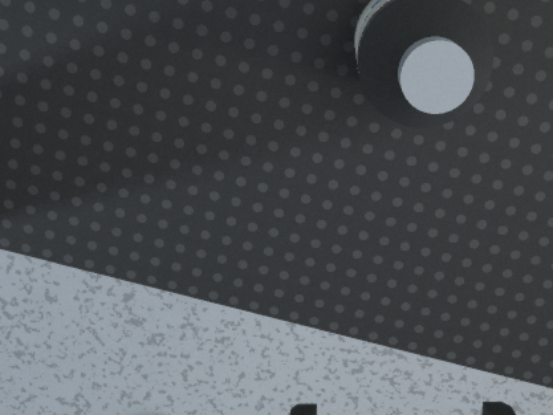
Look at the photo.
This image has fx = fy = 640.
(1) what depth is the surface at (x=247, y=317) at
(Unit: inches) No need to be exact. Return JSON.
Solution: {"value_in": 18}
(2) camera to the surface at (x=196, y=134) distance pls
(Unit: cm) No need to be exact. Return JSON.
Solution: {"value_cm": 42}
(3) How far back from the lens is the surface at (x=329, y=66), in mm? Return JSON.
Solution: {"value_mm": 393}
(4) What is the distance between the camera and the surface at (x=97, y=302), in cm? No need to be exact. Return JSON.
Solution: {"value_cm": 47}
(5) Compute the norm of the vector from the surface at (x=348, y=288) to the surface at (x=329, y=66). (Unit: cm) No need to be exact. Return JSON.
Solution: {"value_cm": 15}
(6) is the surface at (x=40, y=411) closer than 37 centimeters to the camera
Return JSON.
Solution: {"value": false}
